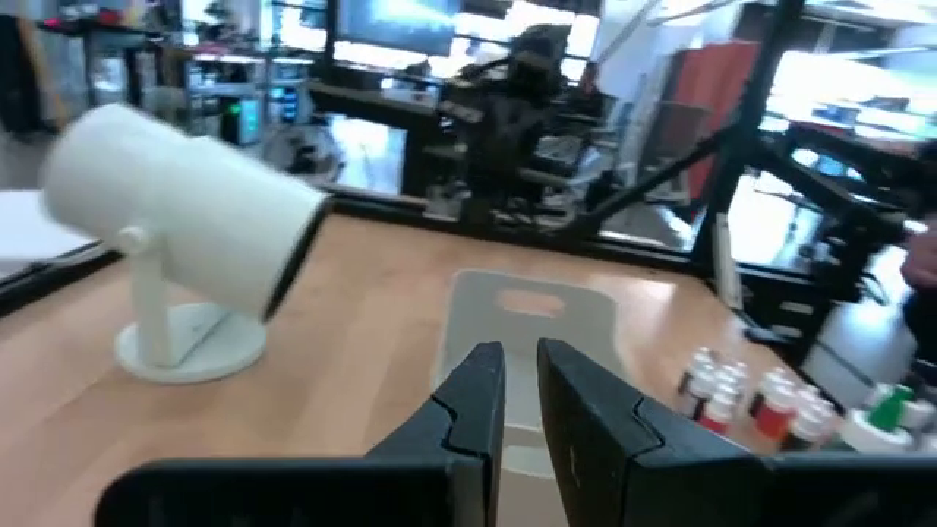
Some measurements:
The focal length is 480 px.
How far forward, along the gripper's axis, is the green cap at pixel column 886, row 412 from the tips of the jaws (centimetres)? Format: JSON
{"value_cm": 11.2}
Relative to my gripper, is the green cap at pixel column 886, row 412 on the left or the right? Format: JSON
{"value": "right"}
